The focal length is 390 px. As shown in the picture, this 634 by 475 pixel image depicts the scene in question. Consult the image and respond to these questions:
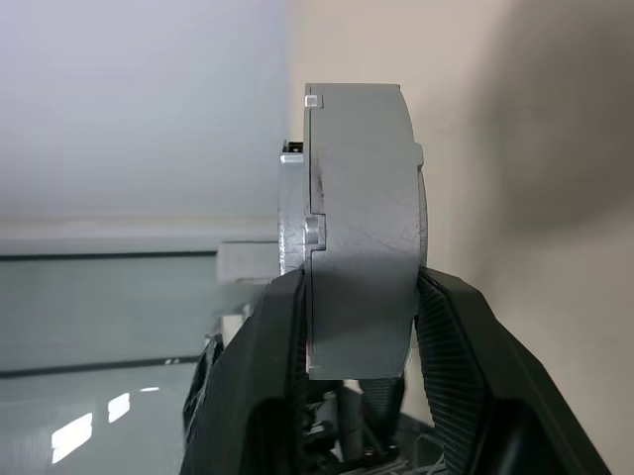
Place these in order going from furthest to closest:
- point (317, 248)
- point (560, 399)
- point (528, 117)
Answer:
point (528, 117) → point (317, 248) → point (560, 399)

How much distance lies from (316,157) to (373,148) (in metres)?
0.015

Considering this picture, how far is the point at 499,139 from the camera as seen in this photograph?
175mm

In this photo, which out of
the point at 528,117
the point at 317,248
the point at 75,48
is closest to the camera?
the point at 317,248

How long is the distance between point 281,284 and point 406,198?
36mm

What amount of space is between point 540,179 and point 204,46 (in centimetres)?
89.2

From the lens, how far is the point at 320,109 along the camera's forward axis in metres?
0.105

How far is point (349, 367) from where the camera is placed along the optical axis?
10.2cm

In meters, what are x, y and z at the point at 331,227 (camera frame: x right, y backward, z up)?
(0.004, -0.090, 0.002)

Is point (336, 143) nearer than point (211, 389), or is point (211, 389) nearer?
point (211, 389)

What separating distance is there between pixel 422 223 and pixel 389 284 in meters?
0.017

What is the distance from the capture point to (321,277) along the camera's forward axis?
0.090 metres

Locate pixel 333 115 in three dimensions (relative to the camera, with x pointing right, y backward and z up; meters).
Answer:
(0.006, -0.104, 0.033)

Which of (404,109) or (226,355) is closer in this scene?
(226,355)

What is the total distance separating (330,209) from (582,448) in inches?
2.46

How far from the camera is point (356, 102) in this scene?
0.106 meters

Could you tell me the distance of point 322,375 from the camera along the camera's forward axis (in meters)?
0.103

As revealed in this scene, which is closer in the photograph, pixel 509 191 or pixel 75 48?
pixel 509 191

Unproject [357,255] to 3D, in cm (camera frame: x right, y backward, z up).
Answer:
(1.0, -9.0, -0.4)

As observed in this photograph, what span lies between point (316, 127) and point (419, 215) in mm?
35

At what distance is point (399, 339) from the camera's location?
98 millimetres

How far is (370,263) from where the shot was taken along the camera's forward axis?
0.297 ft

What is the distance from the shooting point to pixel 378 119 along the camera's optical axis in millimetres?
103
